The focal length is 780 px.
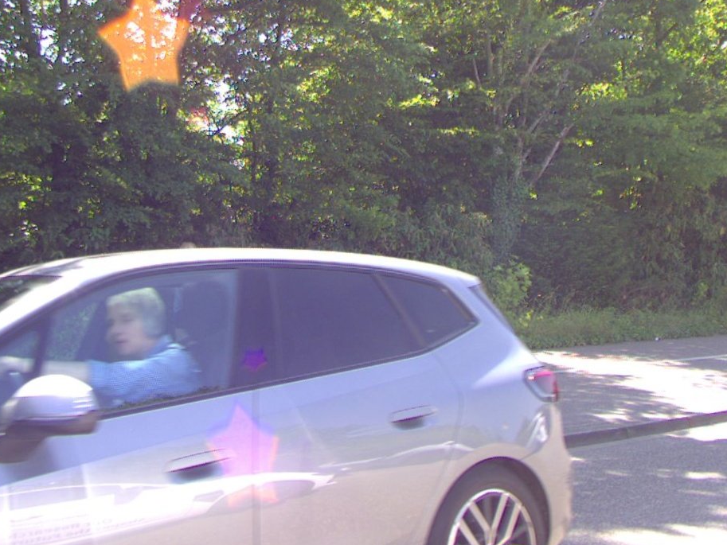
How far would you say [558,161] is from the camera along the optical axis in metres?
20.2

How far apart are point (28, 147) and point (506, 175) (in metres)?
10.6

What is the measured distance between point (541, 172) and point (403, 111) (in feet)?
16.8

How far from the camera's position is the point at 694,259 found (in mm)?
20195

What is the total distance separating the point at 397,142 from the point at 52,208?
8.32 m

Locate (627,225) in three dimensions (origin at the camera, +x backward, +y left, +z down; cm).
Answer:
(-1917, -585, -107)

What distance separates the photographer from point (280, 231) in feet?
45.9

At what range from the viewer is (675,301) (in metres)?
18.9

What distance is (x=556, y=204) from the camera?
20.5 m

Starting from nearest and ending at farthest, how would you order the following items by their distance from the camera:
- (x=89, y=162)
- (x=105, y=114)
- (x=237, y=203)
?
(x=105, y=114), (x=89, y=162), (x=237, y=203)

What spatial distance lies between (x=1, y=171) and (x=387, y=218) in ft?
20.6

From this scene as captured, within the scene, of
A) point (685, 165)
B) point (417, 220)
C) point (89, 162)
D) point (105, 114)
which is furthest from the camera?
point (685, 165)

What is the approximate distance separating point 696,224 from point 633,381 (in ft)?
34.3

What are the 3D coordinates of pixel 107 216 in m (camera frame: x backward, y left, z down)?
(-9.95, 3.39, -0.70)

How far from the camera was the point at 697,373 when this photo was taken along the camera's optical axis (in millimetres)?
10860

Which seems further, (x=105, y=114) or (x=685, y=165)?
(x=685, y=165)

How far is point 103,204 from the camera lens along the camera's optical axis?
9982 mm

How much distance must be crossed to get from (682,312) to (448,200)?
5127 millimetres

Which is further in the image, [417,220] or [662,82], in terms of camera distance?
[662,82]

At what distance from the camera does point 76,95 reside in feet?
32.8

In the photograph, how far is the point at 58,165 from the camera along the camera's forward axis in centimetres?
1072

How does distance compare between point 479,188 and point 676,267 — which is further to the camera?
point 676,267

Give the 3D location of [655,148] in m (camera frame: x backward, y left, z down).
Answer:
(-17.30, -5.85, -2.49)
